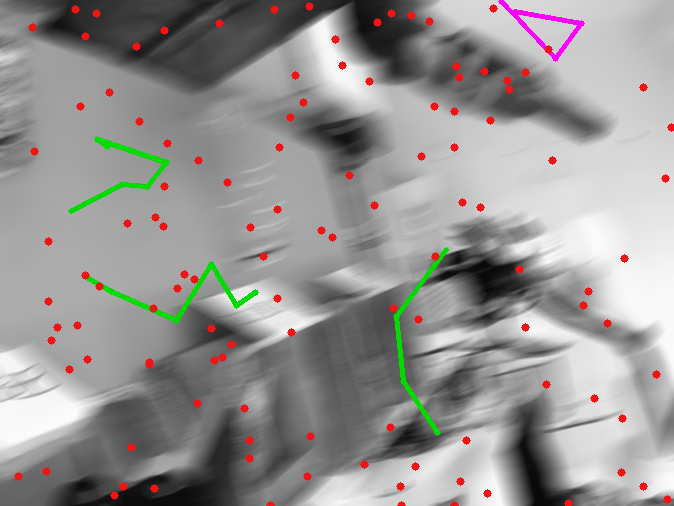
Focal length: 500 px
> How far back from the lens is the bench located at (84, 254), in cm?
Its depth is about 43.2 cm.
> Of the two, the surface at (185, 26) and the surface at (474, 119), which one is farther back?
The surface at (474, 119), it's more distant.
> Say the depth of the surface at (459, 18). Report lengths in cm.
295.8 cm, roughly.
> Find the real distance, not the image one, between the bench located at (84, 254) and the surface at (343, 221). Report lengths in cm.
Estimated: 70.5 cm.
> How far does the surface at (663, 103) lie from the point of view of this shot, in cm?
I'd estimate 288.9 cm.
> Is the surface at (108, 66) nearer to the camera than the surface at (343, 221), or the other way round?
That would be the surface at (108, 66).
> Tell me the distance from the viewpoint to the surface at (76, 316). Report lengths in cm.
Its depth is about 40.5 cm.
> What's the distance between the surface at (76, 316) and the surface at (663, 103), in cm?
Just about 373.4 cm.
